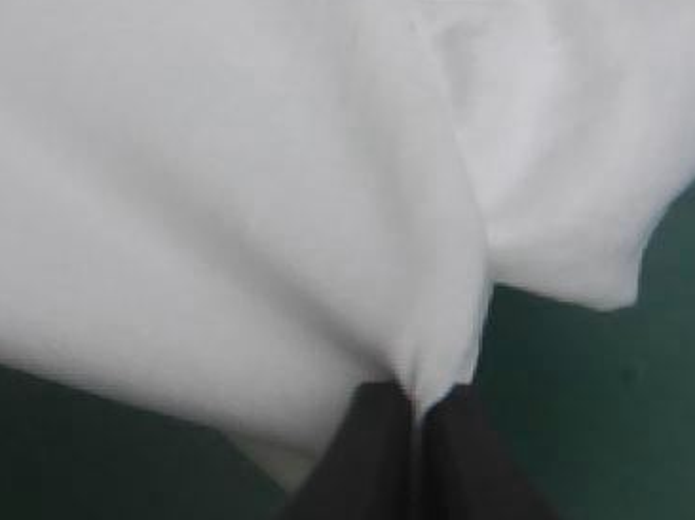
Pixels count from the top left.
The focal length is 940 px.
the spot at pixel (561, 511) range from camera: 23.1 cm.
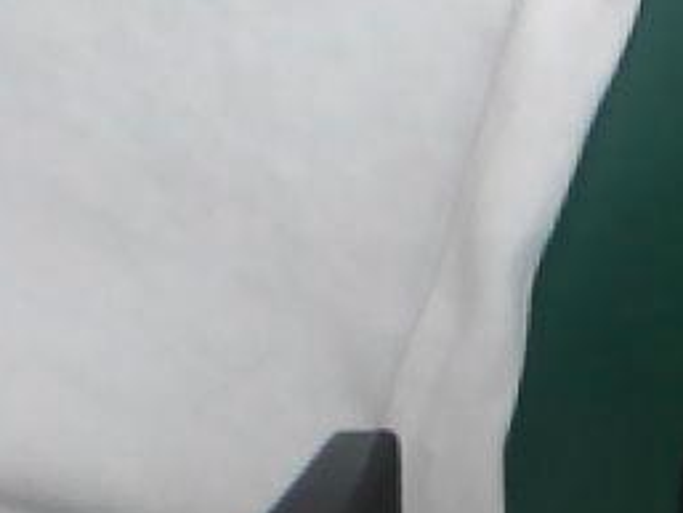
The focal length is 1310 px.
the spot at pixel (256, 307) range from camera: 18.2 cm.
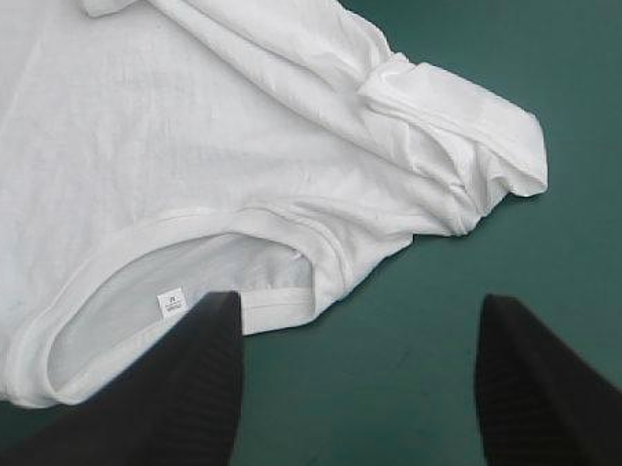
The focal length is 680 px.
the spot at pixel (363, 17) range from camera: 49.9 cm.
